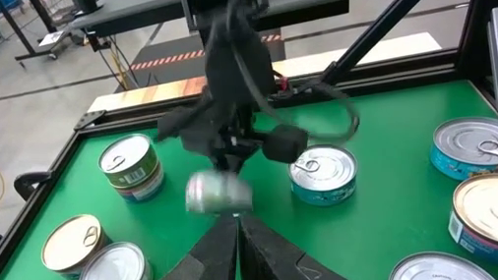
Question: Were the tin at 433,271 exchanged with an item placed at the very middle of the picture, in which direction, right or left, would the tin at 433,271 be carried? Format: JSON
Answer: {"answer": "left"}

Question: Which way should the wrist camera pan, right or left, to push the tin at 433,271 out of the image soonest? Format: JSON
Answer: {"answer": "left"}

